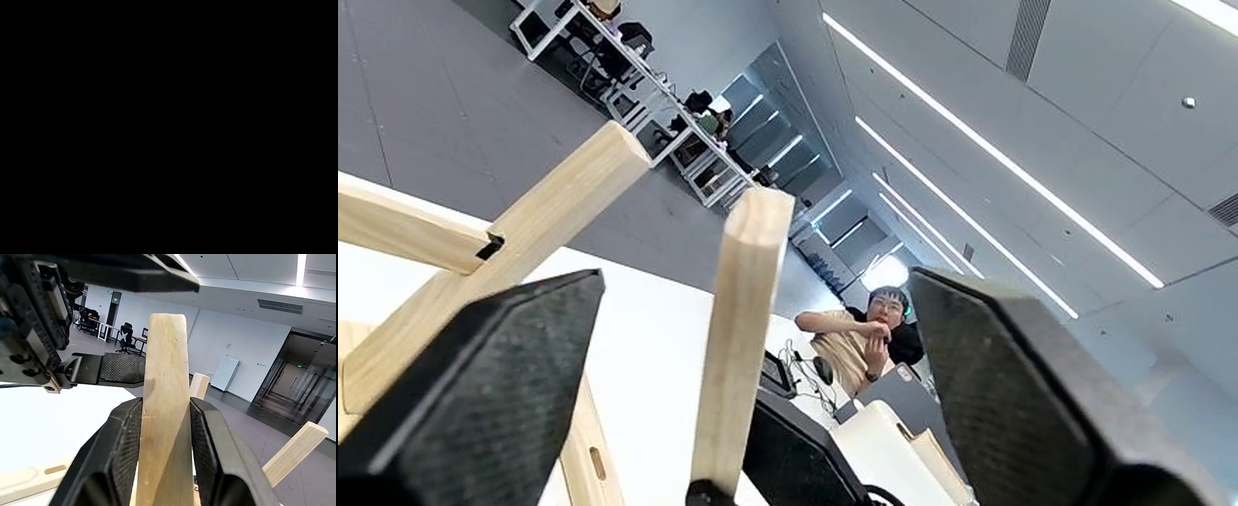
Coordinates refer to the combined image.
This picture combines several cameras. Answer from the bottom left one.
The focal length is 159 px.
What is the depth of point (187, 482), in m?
0.083
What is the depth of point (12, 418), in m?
0.339
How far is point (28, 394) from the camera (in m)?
0.439
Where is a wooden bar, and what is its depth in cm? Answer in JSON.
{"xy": [167, 349], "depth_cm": 10.6}
